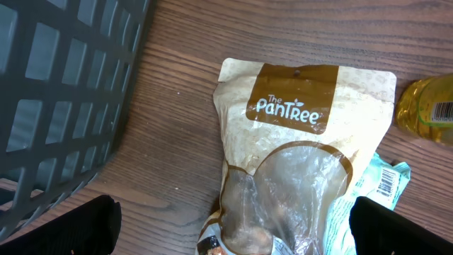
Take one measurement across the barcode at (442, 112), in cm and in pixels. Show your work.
Actual span ≈ 1.5 cm
Edge pixels: (442, 103), (442, 121)
Apparent span = 121 - 103 = 18 px
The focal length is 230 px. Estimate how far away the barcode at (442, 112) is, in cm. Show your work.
Distance from the camera = focal length · actual span / apparent span = 230 · 1.5 / 18 = 19.2 cm
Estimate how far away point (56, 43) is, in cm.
11.3
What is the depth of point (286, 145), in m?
0.198
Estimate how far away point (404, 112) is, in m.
0.222
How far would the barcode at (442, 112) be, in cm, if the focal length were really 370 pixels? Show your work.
Distance from the camera = focal length · actual span / apparent span = 370 · 1.5 / 18 = 30.8 cm
